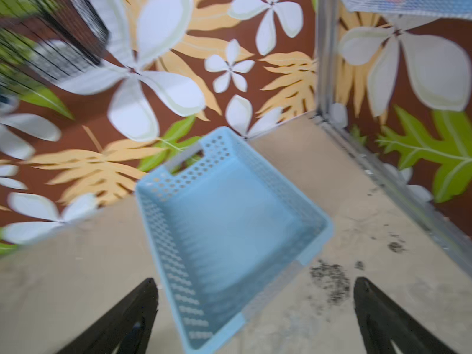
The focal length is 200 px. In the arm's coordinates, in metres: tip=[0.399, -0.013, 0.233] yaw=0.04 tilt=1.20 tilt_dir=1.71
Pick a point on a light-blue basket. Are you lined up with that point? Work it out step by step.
Light-blue basket: at (236, 230)
Going straight down, the gripper lands at: (293, 337)
Error right in the image ≈ -0.084 m
Error up in the image ≈ 0.143 m
Image right, in the arm's axes = (cos(yaw), sin(yaw)) = (cos(0.04), sin(0.04)) = (0.999, 0.040)
Image up, in the arm's axes = (-sin(yaw), cos(yaw)) = (-0.040, 0.999)
Move = error right × image right + error up × image up = -0.084 × (0.999, 0.040) + 0.143 × (-0.040, 0.999) = (-0.090, 0.139) m
Goal = tip + move = (0.399, -0.013) + (-0.090, 0.139) = (0.309, 0.126) m
Length of the move = √((-0.090)² + 0.139²) = 0.166 m
Lined up (within 0.02 m)? 0.166 ≥ 0.02, so no
